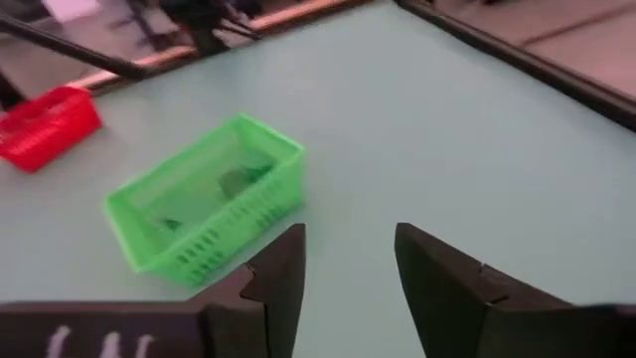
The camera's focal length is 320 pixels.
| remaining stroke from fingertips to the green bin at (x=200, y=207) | 181mm |
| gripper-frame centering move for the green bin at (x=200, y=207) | left: 125mm, down: 76mm |
